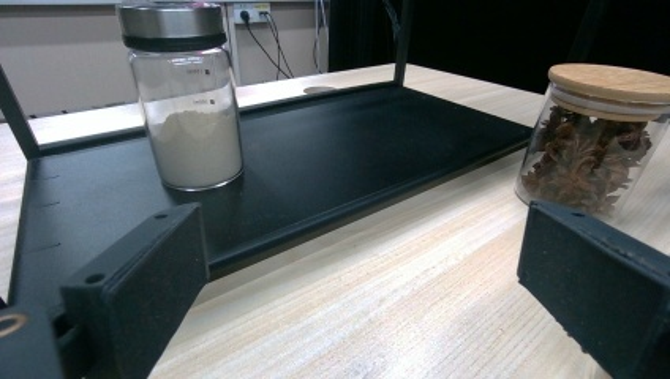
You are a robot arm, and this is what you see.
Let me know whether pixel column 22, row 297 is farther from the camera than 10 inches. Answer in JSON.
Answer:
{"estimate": false}
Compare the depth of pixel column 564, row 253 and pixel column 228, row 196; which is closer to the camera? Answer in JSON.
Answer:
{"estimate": "pixel column 564, row 253"}
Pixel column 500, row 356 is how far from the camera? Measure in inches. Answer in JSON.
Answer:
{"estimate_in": 5.5}
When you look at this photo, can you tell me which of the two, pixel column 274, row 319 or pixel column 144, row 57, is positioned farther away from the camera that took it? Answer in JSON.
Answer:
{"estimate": "pixel column 144, row 57"}
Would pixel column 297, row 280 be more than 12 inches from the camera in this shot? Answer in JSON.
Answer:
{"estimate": false}
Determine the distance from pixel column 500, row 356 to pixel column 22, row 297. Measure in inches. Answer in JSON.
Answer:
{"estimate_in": 8.2}
